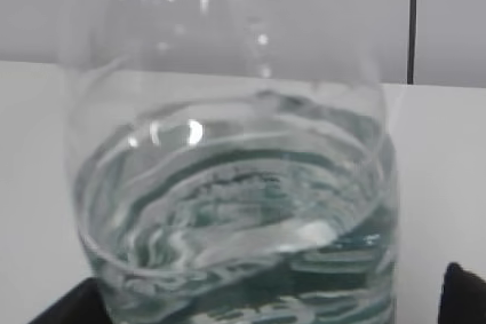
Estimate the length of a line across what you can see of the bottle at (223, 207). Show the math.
Physical span ≈ 15.8 cm
Edge pixels: (74, 207), (396, 207)
Span in the image = 396 - 74 = 322 px
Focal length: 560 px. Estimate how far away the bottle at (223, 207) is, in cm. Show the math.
Distance = focal length * physical span / span in the image = 560 * 15.8 / 322 = 27.5 cm
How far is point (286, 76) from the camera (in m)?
0.375
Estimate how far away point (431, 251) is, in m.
0.233
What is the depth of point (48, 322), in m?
0.096
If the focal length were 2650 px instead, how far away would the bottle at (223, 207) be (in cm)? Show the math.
Distance = focal length * physical span / span in the image = 2650 * 15.8 / 322 = 130.0 cm
